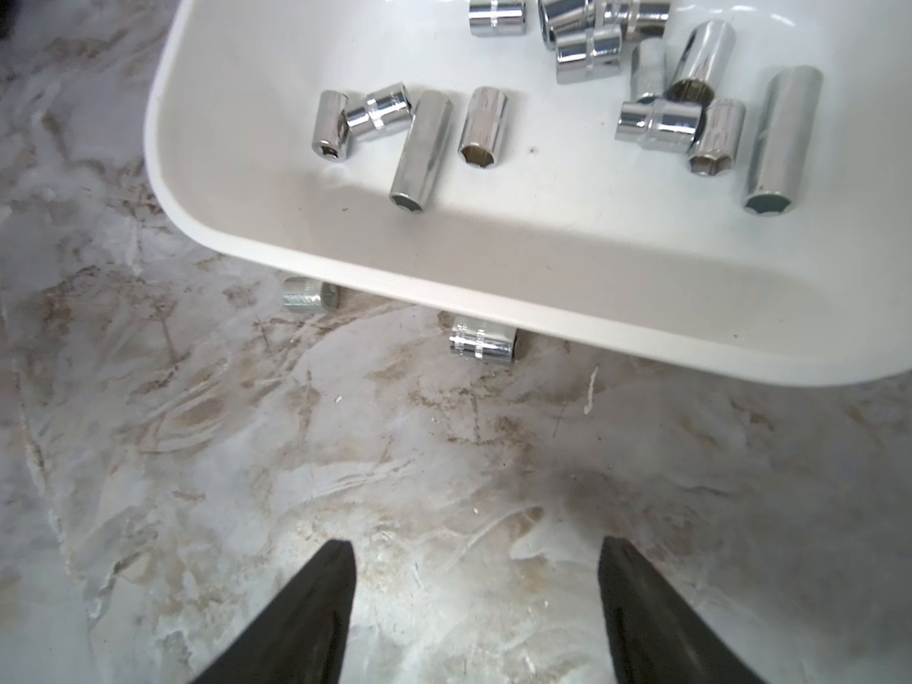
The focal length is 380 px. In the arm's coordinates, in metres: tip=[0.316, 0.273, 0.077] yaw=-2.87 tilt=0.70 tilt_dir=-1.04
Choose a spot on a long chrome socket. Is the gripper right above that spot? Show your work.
Long chrome socket: pixel (785, 131)
Going straight down, the gripper lands at: (513, 508)
Gap right in the picture ≈ 0.103 m
Gap up in the picture ≈ 0.128 m
Picture right, in the arm's axes = (cos(yaw), sin(yaw)) = (cos(-2.87), sin(-2.87)) = (-0.963, -0.268)
Picture up, in the arm's axes = (-sin(yaw), cos(yaw)) = (0.268, -0.963)
Move = gap right × picture right + gap up × picture up = 0.103 × (-0.963, -0.268) + 0.128 × (0.268, -0.963) = (-0.065, -0.151) m
Goal = tip + move = (0.316, 0.273) + (-0.065, -0.151) = (0.251, 0.122) m
Length of the move = √((-0.065)² + (-0.151)²) = 0.164 m
Lined up (within 0.02 m)? 0.164 ≥ 0.02, so no
